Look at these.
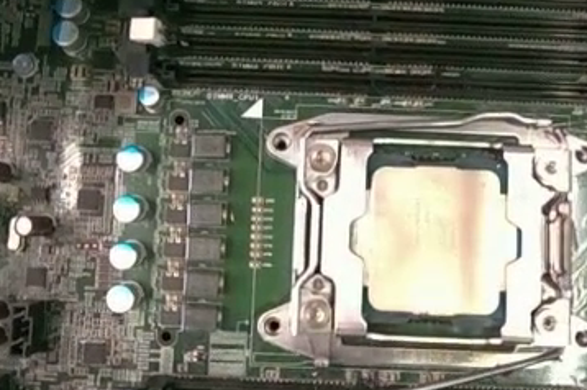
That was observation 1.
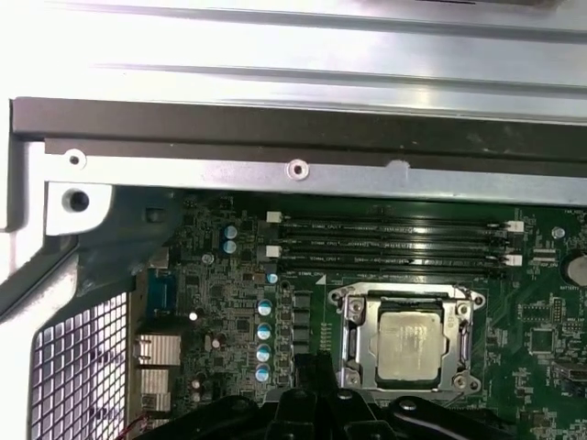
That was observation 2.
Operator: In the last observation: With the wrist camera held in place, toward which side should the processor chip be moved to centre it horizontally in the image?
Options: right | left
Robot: left
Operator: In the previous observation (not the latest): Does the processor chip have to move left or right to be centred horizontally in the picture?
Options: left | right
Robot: left
